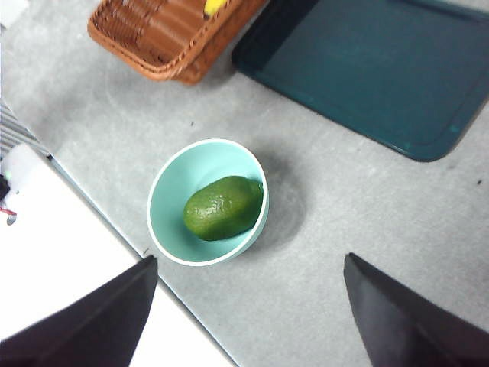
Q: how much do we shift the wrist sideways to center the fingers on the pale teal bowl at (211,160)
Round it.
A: Looks like 4 cm left.
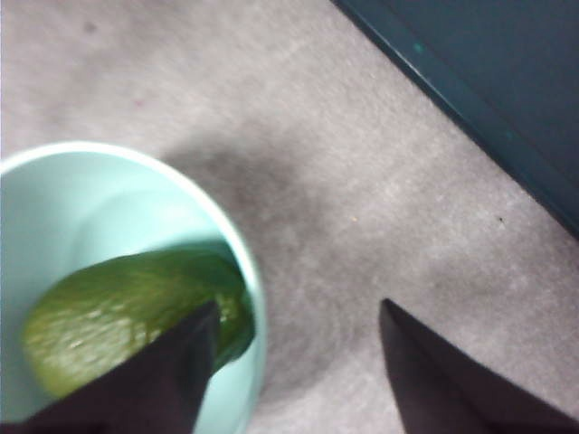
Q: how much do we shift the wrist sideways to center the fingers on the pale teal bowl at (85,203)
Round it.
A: Looks like 9 cm left.
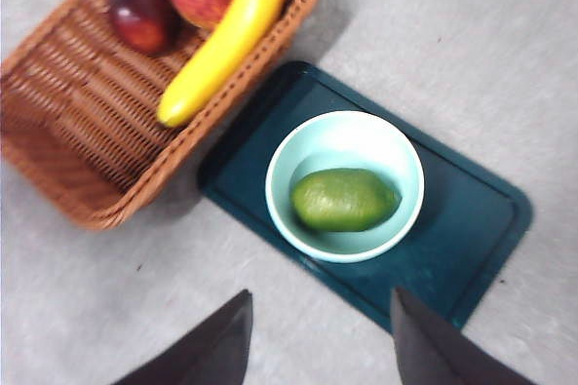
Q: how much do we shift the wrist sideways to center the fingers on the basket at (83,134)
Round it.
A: Looks like 23 cm left.
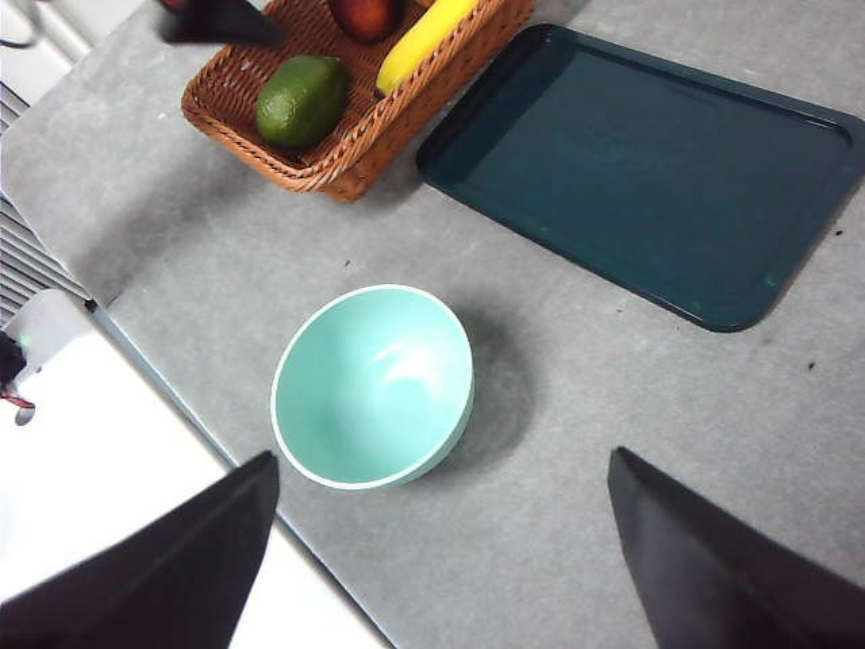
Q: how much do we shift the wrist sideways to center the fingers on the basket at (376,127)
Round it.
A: Looks like 5 cm left.
